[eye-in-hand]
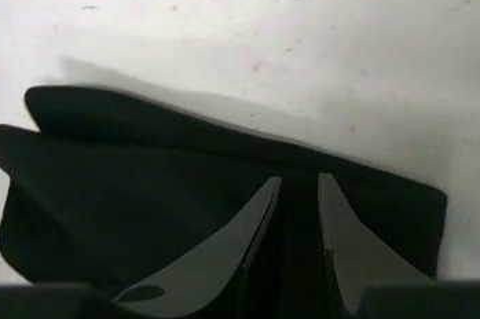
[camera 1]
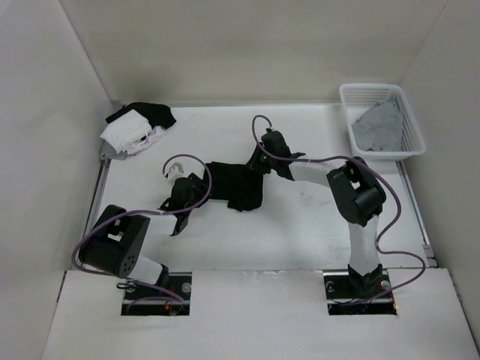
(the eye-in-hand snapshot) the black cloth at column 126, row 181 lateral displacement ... Left by 71 millimeters.
